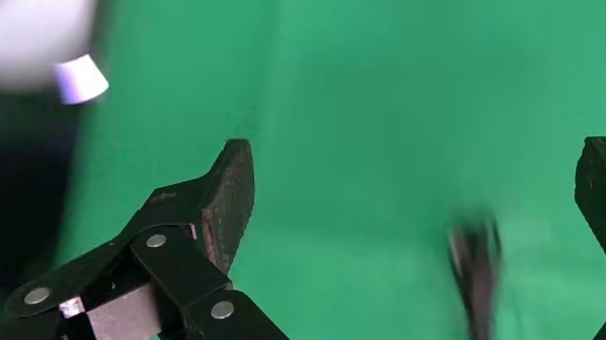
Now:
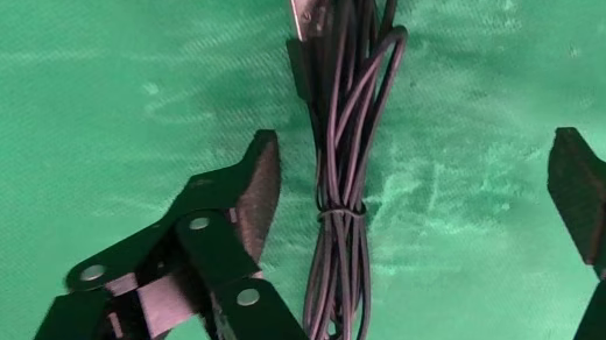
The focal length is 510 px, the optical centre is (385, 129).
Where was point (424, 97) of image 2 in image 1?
[512, 297]
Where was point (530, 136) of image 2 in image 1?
[571, 311]
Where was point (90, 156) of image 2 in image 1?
out of view
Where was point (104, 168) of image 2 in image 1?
out of view
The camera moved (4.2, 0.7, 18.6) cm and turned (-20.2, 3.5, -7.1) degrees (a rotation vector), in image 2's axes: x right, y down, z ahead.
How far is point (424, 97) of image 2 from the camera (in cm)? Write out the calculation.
Same point in image 1: (512, 297)
Lens distortion: small
Corrected for the turn = (512, 297) rotated by (20.2, -3.5, 7.1) degrees = (464, 122)
Parallax in x = 464 - 424 = 40 px
Pixels from centre = 464 - 385 = 79 px
Depth = (focal length * move right - pixels from centre * move ahead) / parallax = (510 * 4.2 - 79 * 18.6) / 40 = (2142 - 1469.4) / 40 = 672.6 / 40 = 16.8 cm
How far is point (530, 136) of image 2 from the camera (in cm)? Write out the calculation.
Same point in image 1: (571, 311)
Lens distortion: small
Corrected for the turn = (571, 311) rotated by (20.2, -3.5, 7.1) degrees = (515, 141)
Parallax in x = 515 - 530 = -15 px
Pixels from centre = 515 - 385 = 130 px
Depth = (focal length * move right - pixels from centre * move ahead) / parallax = (510 * 4.2 - 130 * 18.6) / (-15) = (2142 - 2418) / (-15) = -276 / (-15) = 18.4 cm
